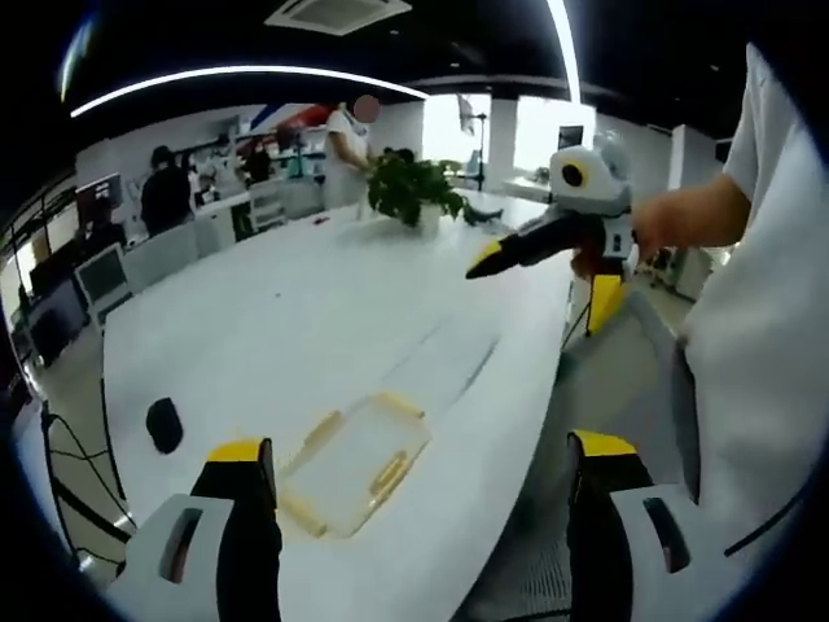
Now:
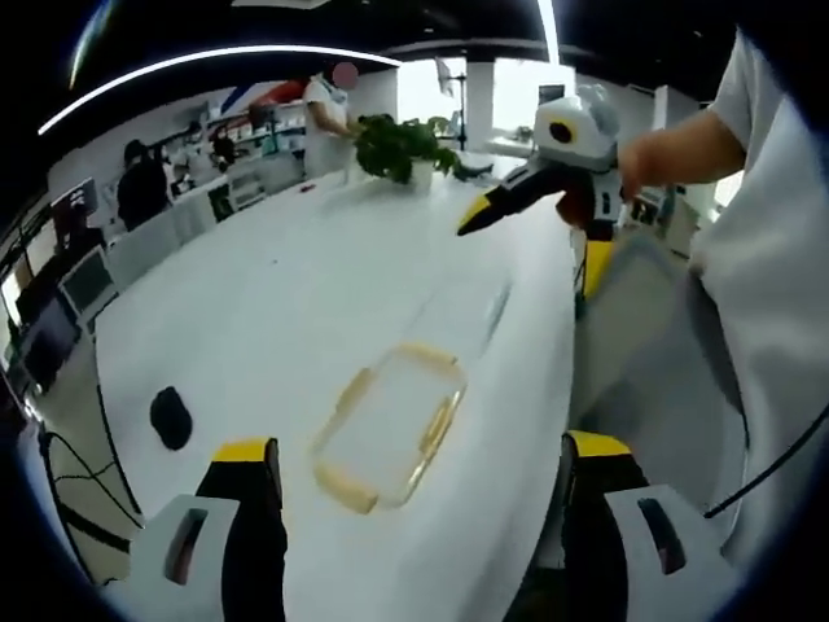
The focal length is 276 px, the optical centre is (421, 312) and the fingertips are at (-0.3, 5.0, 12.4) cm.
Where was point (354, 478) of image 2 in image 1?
[311, 507]
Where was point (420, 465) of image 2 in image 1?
[370, 505]
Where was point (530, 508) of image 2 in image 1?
[470, 552]
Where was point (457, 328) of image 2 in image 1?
[433, 382]
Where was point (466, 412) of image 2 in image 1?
[424, 463]
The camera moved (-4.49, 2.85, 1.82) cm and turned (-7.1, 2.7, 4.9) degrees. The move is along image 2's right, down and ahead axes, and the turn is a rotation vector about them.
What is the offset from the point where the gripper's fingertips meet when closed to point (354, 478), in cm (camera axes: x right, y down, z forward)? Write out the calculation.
Match in image 1: (311, 507)
Lens distortion: too large to triangulate
Depth by eye ≈ 21.9 cm
Right of the camera ≈ -6.3 cm
Down from the camera ≈ 15.6 cm
From the fingertips = (right, down, depth) − fingertips = (-6.3, 15.6, 21.9) − (-0.3, 5.0, 12.4) = (-6.0, 10.6, 9.5) cm
Is that point where the fingertips would close? no
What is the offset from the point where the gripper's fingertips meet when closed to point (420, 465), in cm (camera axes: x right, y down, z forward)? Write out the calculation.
Match in image 1: (370, 505)
Lens distortion: too large to triangulate
Depth by eye ≈ 23.1 cm
Right of the camera ≈ -0.1 cm
Down from the camera ≈ 14.5 cm
From the fingertips = (right, down, depth) − fingertips = (-0.1, 14.5, 23.1) − (-0.3, 5.0, 12.4) = (0.2, 9.5, 10.7) cm
Is that point where the fingertips would close? no
